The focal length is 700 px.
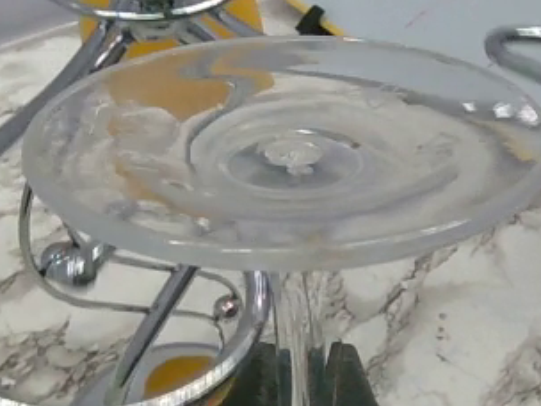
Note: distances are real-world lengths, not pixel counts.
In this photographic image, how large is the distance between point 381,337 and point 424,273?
71mm

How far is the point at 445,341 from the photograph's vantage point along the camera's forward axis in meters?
0.48

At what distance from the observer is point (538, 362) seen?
1.570ft

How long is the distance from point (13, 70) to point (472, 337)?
1.481 ft

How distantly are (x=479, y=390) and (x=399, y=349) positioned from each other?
0.203ft

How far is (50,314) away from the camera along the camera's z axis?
479 mm

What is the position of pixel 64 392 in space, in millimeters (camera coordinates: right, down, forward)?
(-128, 119, 441)

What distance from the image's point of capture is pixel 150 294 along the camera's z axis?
49.5 centimetres

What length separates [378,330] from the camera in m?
0.49

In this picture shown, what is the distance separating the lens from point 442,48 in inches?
24.54

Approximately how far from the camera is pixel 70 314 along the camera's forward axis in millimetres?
480

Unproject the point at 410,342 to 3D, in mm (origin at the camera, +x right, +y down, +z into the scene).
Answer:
(99, 99, 483)

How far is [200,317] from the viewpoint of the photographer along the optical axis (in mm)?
480

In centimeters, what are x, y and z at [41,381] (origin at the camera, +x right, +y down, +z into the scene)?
(-14.3, 11.3, 44.5)

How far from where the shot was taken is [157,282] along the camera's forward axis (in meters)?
0.50

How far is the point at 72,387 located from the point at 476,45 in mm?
428
